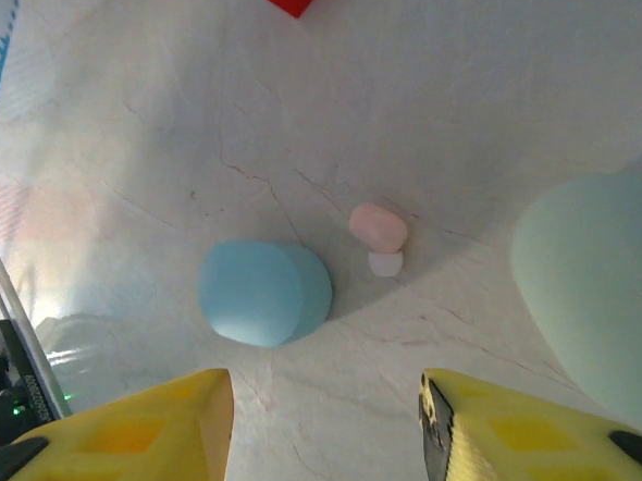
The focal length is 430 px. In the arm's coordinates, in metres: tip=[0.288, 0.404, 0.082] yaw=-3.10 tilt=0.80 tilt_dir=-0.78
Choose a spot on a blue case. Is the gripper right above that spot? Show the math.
Blue case: at (263, 292)
Spot straight below the gripper: (435, 345)
Gap right in the image ≈ -0.056 m
Gap up in the image ≈ 0.018 m
Image right, in the arm's axes = (cos(yaw), sin(yaw)) = (cos(-3.10), sin(-3.10)) = (-0.999, -0.042)
Image up, in the arm's axes = (-sin(yaw), cos(yaw)) = (0.042, -0.999)
Move = gap right × image right + gap up × image up = -0.056 × (-0.999, -0.042) + 0.018 × (0.042, -0.999) = (0.057, -0.016) m
New position = tip + move = (0.288, 0.404) + (0.057, -0.016) = (0.345, 0.388) m
Length of the move = √(0.057² + (-0.016)²) = 0.059 m
Lined up (within 0.02 m)? 0.059 ≥ 0.02, so no
